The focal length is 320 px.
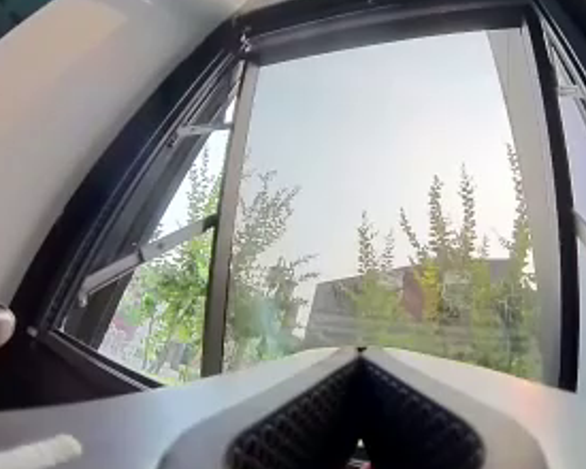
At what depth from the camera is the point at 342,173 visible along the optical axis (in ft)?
2.064

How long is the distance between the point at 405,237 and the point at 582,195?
0.301 metres

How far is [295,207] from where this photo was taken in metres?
0.667

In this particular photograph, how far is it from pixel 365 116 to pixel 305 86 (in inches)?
7.07

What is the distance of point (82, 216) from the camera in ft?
1.525

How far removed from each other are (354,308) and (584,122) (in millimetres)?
487

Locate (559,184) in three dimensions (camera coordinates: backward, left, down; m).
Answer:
(-0.392, -0.408, -0.068)

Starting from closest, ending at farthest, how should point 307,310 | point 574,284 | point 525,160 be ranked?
point 574,284, point 525,160, point 307,310

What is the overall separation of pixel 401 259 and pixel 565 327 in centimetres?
28.9

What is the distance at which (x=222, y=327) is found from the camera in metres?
0.708

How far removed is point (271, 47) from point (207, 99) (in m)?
0.217

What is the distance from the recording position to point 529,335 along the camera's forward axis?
0.432 metres

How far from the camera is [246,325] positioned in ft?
2.247

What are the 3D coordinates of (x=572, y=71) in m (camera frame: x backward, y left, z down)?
(-0.289, -0.358, -0.207)

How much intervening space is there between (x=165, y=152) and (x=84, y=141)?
0.149 meters

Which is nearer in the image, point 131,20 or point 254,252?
point 131,20

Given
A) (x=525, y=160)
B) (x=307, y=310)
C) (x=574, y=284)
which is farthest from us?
(x=307, y=310)

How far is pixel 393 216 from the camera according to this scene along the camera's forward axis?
56.9 centimetres

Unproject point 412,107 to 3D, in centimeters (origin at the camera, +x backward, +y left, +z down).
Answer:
(-57.7, -23.2, -25.0)

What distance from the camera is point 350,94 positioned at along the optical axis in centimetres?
64.8

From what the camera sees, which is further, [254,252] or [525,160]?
[254,252]

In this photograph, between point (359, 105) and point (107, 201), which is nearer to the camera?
point (107, 201)

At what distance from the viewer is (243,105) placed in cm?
75.2
